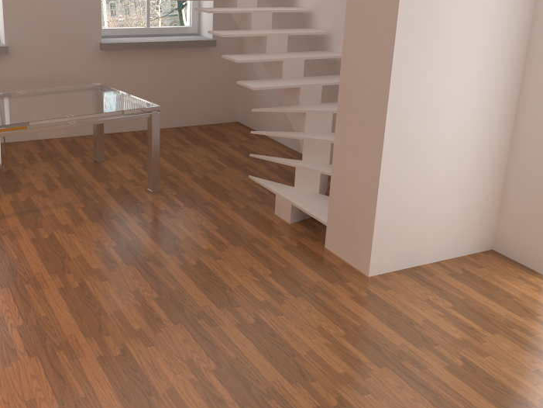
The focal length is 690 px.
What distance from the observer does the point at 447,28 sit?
421 cm

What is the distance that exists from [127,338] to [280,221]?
6.48 ft

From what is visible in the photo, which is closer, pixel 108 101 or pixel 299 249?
pixel 299 249

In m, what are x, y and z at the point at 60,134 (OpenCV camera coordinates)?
(-2.26, -0.74, 7.20)

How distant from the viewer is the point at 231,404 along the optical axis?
324cm

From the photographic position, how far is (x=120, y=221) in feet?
17.0

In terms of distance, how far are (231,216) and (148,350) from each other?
77.6 inches

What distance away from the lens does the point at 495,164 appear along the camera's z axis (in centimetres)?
484

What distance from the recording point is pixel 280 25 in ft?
23.5

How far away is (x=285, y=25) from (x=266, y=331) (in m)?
4.11

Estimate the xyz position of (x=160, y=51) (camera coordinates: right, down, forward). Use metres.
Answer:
(-1.22, -1.68, 7.46)

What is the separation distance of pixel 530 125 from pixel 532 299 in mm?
1143

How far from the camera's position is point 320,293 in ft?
14.2

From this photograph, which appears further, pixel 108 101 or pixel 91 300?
pixel 108 101

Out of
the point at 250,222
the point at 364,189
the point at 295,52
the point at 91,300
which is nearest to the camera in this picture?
the point at 91,300

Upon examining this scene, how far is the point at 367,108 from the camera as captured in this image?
4.34m

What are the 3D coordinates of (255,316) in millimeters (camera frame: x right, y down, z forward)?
(-96, 645, 4006)

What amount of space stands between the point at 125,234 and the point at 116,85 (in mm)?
2883

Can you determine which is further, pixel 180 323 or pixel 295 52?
pixel 295 52

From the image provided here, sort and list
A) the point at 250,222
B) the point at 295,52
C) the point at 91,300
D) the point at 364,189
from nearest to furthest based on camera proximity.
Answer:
the point at 91,300 < the point at 364,189 < the point at 250,222 < the point at 295,52

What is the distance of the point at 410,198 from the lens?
4533 millimetres

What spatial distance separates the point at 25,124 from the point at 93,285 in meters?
1.44

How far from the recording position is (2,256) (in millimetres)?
4497
